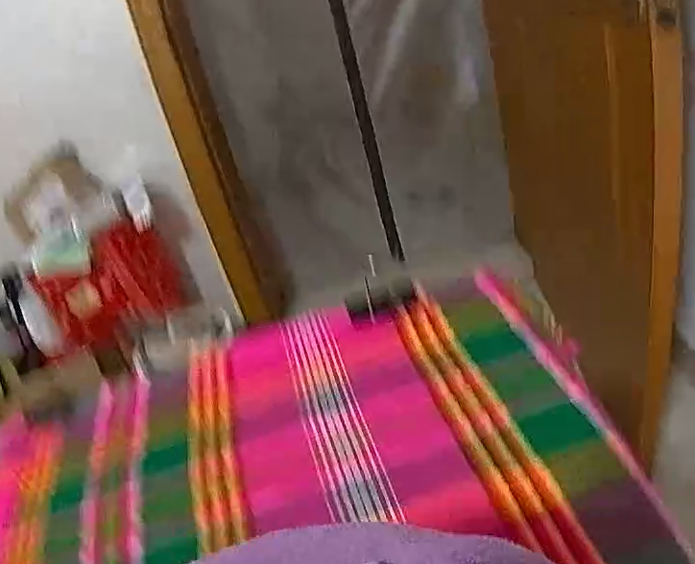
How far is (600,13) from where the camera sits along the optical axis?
29.25 inches

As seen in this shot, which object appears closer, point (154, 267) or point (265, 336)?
point (265, 336)

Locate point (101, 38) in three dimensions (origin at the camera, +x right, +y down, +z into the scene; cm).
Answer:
(-59.6, -61.6, 126.0)

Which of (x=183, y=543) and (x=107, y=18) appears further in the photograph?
(x=107, y=18)

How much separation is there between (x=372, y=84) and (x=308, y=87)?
0.598 feet

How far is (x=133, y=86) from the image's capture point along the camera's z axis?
1.327 metres

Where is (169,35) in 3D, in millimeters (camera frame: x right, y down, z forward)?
(-428, -603, 1281)

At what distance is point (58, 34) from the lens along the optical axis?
123.4 centimetres

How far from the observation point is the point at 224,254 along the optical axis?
1558mm

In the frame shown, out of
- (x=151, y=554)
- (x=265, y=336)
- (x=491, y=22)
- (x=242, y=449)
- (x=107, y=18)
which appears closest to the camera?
(x=151, y=554)

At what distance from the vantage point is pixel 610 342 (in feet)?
3.326

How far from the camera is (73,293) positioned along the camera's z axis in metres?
1.255

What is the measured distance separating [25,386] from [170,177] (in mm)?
651

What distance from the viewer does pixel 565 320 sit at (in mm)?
1361

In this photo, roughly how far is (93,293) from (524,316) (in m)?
1.133

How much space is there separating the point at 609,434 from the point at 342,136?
5.122 feet

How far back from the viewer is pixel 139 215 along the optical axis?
130.8cm

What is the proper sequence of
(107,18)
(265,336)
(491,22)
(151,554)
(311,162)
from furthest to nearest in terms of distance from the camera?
1. (311,162)
2. (491,22)
3. (107,18)
4. (265,336)
5. (151,554)

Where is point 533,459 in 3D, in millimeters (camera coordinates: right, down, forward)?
(88, 83, 261)

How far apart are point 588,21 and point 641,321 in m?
0.481

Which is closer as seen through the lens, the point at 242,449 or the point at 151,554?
the point at 151,554

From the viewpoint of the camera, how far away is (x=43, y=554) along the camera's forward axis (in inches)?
11.59

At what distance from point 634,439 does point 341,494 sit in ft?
2.806
